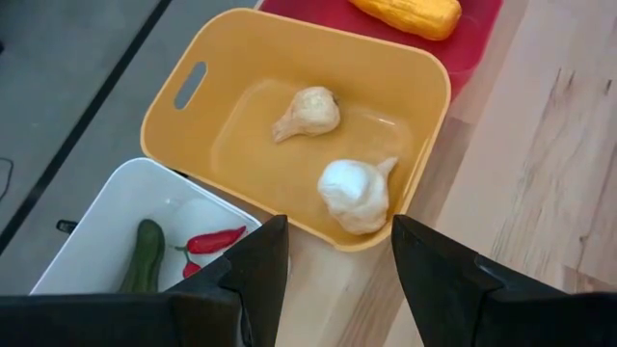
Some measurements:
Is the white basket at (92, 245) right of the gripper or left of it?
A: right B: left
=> B: left
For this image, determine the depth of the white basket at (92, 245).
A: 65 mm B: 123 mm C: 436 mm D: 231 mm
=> D: 231 mm
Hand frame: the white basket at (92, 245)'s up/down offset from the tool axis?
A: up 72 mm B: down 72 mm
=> B: down 72 mm
